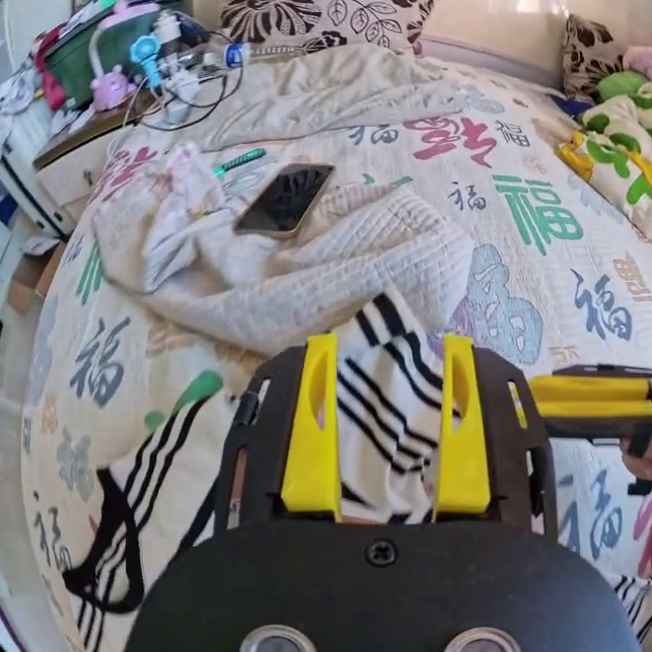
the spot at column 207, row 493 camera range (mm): 214
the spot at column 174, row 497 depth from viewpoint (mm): 215
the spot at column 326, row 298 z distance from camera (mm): 237
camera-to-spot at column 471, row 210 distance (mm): 329
